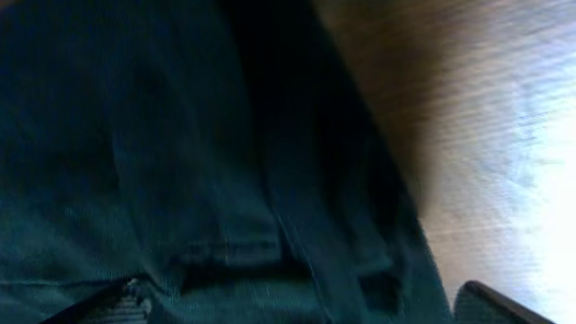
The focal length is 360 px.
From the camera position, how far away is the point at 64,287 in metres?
0.167

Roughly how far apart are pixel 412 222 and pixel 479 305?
3.4 cm

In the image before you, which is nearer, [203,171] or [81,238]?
[203,171]

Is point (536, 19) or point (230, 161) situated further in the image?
point (230, 161)

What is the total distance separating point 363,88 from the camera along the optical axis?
3.75 inches

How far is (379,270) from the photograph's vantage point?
12.0cm

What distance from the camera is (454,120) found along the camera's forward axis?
9.2cm

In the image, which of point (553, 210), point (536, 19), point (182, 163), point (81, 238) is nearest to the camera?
point (536, 19)

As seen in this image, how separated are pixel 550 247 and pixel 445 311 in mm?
43

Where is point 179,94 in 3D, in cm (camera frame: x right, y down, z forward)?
(-3.2, -2.0, 10.7)

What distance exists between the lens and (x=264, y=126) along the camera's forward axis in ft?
0.345

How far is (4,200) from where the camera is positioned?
150 millimetres

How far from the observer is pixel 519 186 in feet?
0.314

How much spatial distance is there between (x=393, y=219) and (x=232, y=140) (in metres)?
0.056

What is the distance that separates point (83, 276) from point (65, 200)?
0.040 meters

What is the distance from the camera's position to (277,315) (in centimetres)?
13.7

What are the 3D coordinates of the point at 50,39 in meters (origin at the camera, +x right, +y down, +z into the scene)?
(-0.072, -0.037, 0.111)

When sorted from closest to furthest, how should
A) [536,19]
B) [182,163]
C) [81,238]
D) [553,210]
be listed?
[536,19], [553,210], [182,163], [81,238]

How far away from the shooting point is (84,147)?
0.128 metres

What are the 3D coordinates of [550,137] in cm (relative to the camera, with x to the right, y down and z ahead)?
(6.6, -0.6, 8.7)

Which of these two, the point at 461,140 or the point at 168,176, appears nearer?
the point at 461,140

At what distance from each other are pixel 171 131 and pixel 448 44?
8.3 cm

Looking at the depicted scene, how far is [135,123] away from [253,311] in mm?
83
